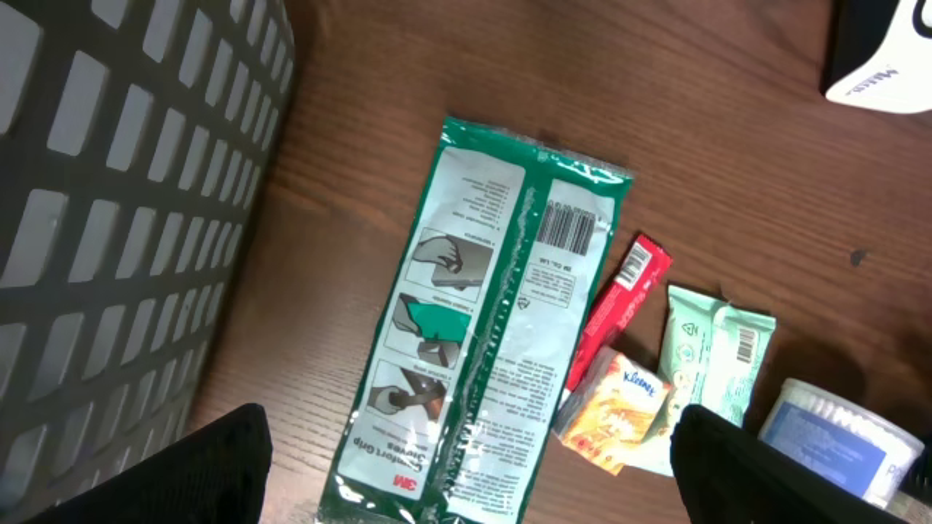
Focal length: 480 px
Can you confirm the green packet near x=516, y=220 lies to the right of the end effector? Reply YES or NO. YES
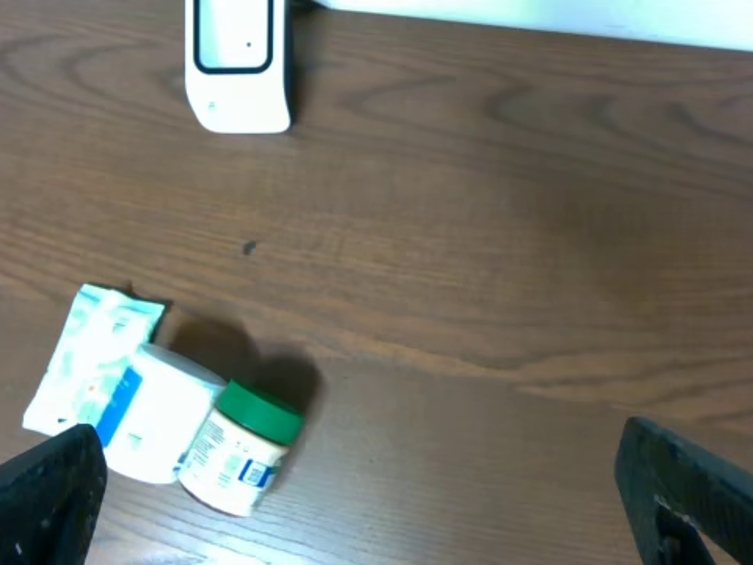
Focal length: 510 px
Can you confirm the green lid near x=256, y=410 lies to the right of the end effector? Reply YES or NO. NO
